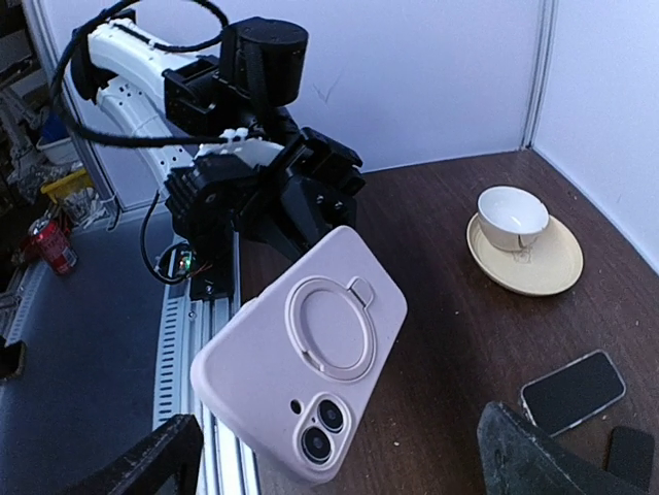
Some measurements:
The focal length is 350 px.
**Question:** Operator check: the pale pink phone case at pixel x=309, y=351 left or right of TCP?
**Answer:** Left.

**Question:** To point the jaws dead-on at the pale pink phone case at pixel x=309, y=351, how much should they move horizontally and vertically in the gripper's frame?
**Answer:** Left: 1.3 centimeters / down: 2.0 centimeters.

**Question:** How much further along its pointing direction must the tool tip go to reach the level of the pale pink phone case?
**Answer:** About 6.1 centimeters.

